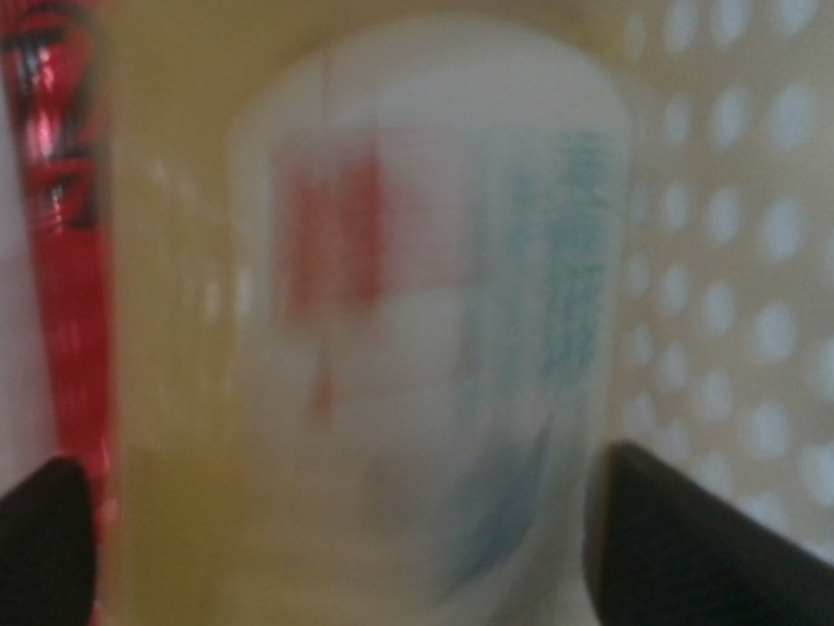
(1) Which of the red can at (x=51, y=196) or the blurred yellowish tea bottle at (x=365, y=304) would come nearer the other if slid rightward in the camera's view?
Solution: the red can
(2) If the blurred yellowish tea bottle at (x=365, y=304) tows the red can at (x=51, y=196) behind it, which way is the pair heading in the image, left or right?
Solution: right
